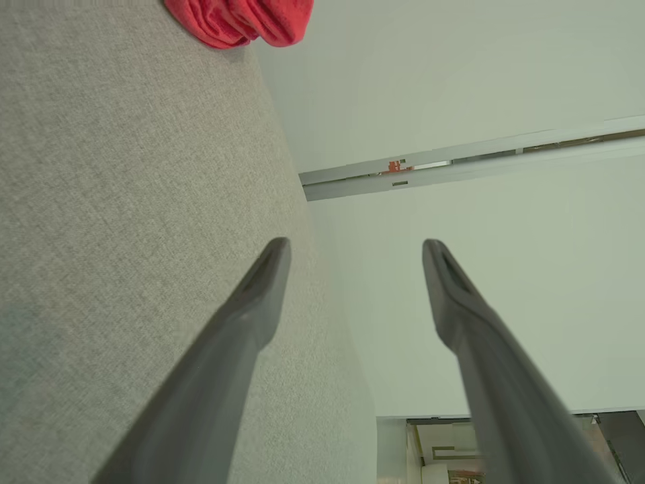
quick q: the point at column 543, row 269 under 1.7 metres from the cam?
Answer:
yes
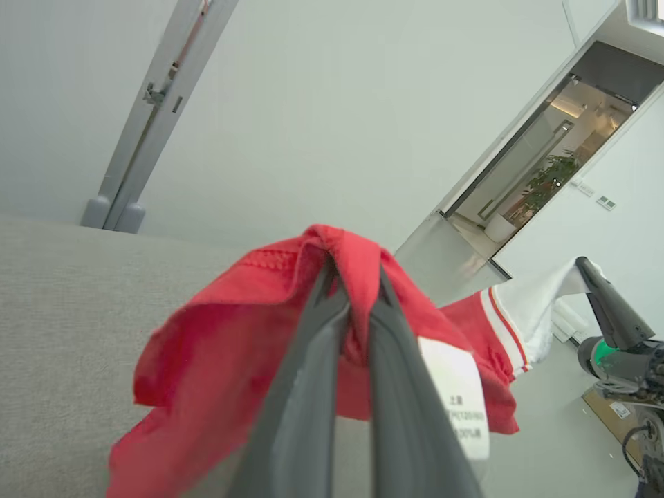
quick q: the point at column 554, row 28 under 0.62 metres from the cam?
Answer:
no
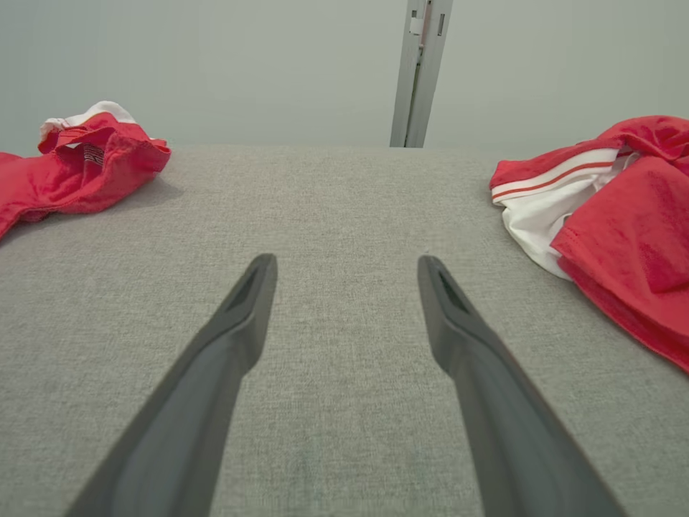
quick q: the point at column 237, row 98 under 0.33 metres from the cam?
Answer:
no
